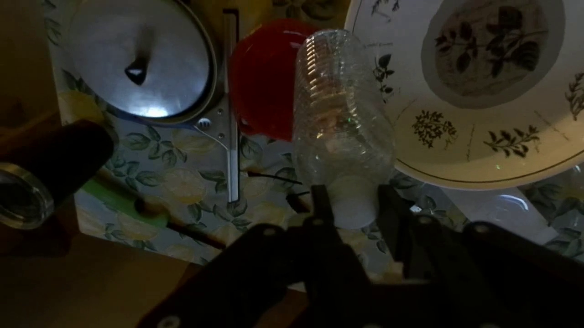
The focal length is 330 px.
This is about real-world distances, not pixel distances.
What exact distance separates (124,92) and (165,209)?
0.258 meters

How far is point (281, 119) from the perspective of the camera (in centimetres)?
44.4

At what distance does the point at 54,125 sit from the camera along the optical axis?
3.791ft

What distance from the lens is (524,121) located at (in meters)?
0.420

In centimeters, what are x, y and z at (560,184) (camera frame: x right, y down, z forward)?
(37.7, 2.5, 47.6)

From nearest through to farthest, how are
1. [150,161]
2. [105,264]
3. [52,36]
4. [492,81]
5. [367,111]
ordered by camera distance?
1. [367,111]
2. [492,81]
3. [52,36]
4. [150,161]
5. [105,264]

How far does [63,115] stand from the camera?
518mm

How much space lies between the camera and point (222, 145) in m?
0.500

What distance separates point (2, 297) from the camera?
4.245ft

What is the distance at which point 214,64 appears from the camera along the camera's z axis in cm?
39.9

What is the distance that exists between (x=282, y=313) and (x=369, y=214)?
78.6 centimetres

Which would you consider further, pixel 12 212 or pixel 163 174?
pixel 163 174

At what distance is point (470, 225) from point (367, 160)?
0.063 m

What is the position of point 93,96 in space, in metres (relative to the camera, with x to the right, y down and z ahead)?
(-0.298, -0.104, 0.497)

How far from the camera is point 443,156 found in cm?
43.6

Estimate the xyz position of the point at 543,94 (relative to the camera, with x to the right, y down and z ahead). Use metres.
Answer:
(0.300, -0.087, 0.405)

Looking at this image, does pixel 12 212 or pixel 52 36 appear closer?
pixel 12 212

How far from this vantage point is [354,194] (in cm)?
15.9

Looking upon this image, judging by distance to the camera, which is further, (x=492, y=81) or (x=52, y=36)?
(x=52, y=36)

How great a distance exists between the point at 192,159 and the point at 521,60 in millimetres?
465

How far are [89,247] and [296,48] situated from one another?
60.92 inches

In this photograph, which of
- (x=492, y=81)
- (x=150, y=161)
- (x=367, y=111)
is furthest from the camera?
(x=150, y=161)

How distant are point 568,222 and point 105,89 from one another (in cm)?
67.3
